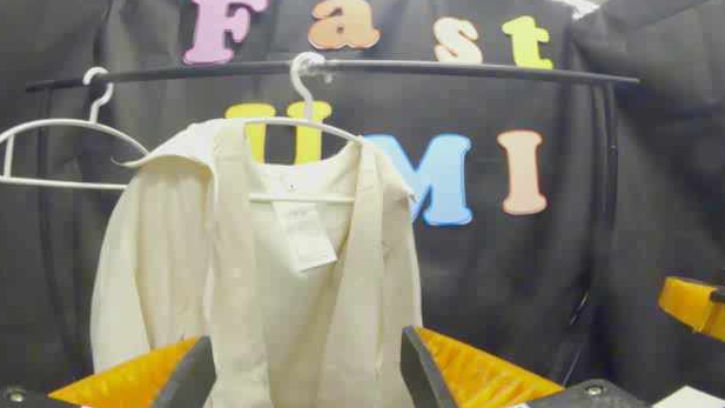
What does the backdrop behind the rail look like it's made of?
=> Dark fabric, probably cloth
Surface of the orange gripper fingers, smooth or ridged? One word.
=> Ridged
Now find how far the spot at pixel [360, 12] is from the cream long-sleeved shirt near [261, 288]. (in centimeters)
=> 109.6cm
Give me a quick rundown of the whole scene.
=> A cream garment with a white tag hangs on a white hanger from a dark rail, with another white hanger to its left. Colorful letters spelling "Fast UMI" are on the black backdrop behind it. Orange and black gripper fingers poke in from the bottom, and another orange piece is at the right edge.
